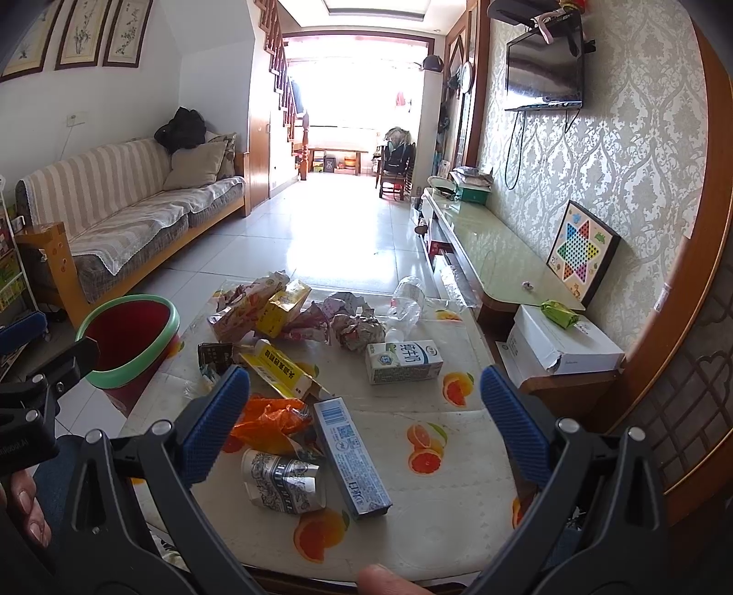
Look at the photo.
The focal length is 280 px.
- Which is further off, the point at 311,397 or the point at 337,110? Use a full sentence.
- Between the point at 311,397 and the point at 337,110, the one lying at greater depth is the point at 337,110.
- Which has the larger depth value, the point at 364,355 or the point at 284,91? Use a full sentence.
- Comparing the point at 284,91 and the point at 364,355, the more distant object is the point at 284,91.
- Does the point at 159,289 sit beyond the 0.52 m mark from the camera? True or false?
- True.
